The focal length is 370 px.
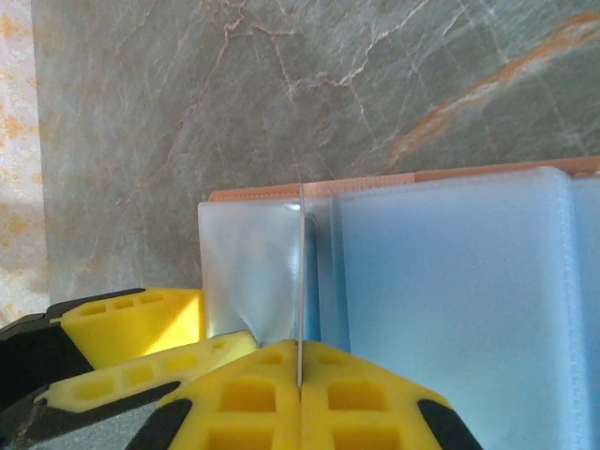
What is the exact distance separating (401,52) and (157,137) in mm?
162

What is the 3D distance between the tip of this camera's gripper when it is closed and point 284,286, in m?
0.03

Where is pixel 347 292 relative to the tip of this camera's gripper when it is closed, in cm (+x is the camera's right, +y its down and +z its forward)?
(1.2, -1.6, 0.8)

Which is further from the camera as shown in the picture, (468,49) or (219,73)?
(219,73)

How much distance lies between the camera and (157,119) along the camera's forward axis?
21.4cm

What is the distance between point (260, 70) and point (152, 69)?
10.7cm

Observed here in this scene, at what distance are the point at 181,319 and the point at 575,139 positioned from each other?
15.0cm

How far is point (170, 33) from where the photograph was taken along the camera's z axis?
198mm

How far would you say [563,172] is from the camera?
0.245 ft

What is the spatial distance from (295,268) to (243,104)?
7.7cm

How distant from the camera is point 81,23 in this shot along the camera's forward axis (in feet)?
1.04

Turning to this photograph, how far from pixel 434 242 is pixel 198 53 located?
0.15 meters

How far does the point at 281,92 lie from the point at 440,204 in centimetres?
8.1

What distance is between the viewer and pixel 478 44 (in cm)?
8.6

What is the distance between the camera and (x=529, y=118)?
0.259ft

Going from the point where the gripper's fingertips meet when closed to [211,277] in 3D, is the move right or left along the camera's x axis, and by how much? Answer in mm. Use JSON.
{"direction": "left", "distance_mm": 39}

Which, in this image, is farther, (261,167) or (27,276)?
(27,276)

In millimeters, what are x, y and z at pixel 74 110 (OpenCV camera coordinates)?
(-218, -107, 346)

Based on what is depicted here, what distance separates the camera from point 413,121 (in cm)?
9.9

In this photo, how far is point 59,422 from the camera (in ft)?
0.30

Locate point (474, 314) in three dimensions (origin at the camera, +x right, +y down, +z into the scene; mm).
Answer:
(36, 20, 77)

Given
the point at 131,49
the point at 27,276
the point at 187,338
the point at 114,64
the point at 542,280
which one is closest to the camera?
the point at 542,280

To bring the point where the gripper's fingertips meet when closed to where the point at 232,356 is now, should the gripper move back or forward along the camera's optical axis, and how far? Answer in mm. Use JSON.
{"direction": "forward", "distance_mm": 29}

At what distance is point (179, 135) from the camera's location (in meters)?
0.20

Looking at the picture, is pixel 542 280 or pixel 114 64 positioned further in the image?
pixel 114 64

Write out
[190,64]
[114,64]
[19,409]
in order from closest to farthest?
1. [19,409]
2. [190,64]
3. [114,64]

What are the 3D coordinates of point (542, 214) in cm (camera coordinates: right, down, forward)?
(4.5, -0.1, 6.8)
